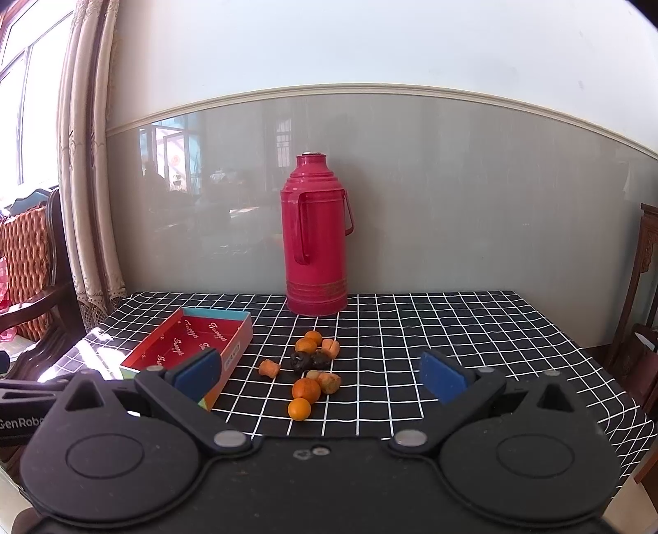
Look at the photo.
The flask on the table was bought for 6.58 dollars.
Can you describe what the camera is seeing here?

A table with a checked cloth stands against a shiny grey wall, with a tall flask, an open box and a small pile of fruit and other little items on it. Wooden chairs are on either side, and a curtain hangs by a window on the left. Black gripper parts with blue pads fill the bottom of the view.

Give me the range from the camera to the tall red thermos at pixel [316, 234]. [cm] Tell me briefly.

It's about 63.5 cm away.

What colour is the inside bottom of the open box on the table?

The inside bottom of the box is red.

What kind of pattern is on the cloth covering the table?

The tablecloth has a grid pattern of thin white lines on black.

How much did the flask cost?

6.58 dollars

